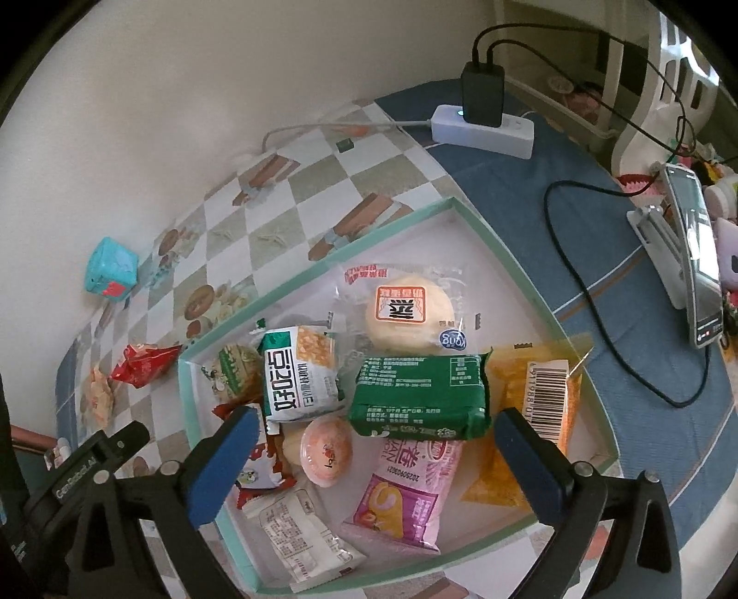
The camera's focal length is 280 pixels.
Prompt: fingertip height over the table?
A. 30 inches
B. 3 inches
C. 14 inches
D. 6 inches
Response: B

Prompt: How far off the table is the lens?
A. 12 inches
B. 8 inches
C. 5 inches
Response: B

